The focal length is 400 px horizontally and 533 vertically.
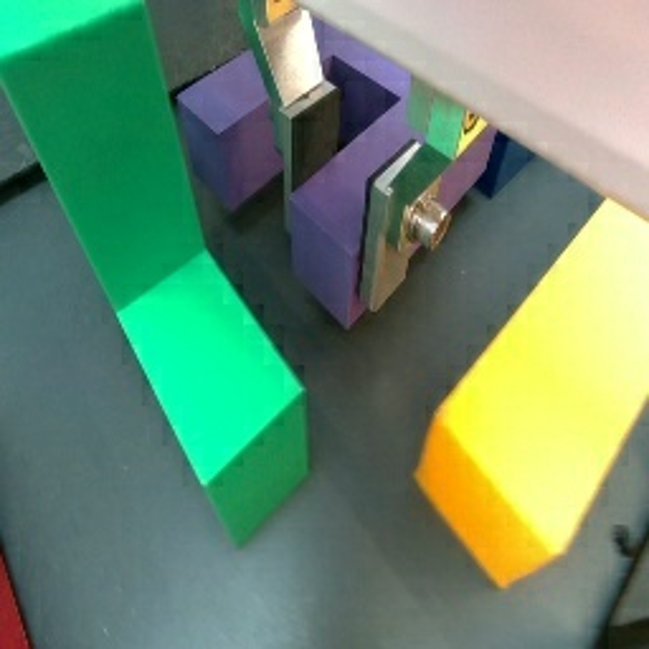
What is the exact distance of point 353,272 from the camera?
0.137 meters

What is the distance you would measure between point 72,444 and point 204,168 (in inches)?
4.23

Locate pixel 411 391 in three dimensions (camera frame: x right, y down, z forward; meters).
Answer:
(0.037, 0.019, 0.153)

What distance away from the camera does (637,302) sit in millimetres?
123

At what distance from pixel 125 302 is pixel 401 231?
0.082 m

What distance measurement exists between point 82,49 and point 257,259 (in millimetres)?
109

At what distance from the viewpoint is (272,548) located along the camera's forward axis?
0.419 ft

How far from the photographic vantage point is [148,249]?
0.111m

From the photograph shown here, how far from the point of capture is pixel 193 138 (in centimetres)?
18.4

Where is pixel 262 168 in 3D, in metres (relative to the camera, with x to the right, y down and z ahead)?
(-0.027, -0.058, 0.194)

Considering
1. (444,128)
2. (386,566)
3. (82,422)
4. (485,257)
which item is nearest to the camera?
(444,128)

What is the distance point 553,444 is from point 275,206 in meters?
0.145

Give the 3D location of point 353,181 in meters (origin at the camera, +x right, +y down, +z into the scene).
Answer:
(0.014, -0.041, 0.150)

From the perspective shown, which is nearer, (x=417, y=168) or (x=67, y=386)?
(x=417, y=168)

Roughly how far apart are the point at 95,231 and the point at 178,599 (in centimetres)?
8.5

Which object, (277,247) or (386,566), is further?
(277,247)

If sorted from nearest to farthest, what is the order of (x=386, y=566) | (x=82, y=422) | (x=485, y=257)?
(x=386, y=566), (x=82, y=422), (x=485, y=257)

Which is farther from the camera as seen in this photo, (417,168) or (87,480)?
(87,480)

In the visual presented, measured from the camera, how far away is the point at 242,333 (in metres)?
0.110

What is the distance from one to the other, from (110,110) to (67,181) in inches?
0.61

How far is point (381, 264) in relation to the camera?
130mm

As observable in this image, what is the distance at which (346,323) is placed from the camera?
6.15 inches

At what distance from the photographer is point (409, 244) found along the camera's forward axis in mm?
135
